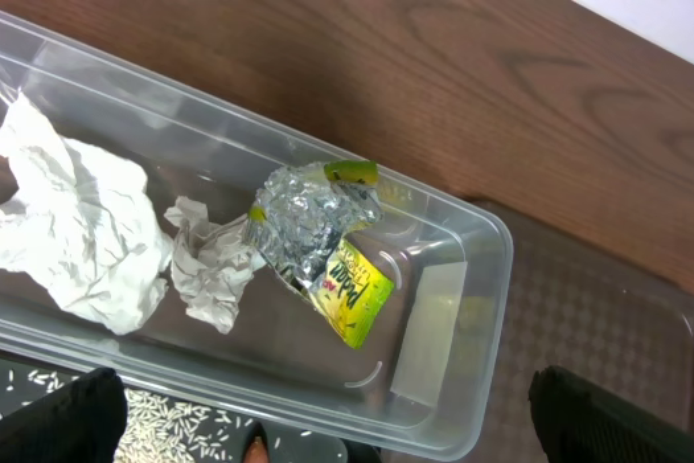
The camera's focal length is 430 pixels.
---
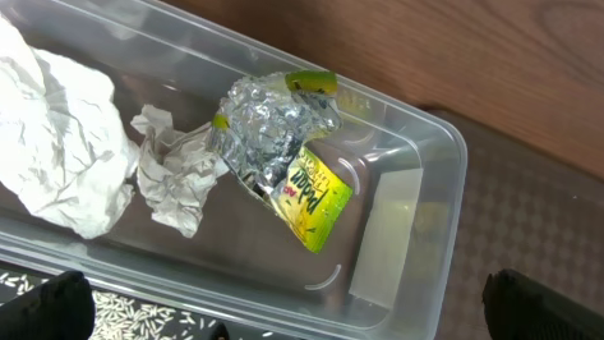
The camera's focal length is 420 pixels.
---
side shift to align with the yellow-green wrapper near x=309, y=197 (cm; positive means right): +1.7
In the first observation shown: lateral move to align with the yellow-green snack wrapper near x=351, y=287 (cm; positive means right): +1.8
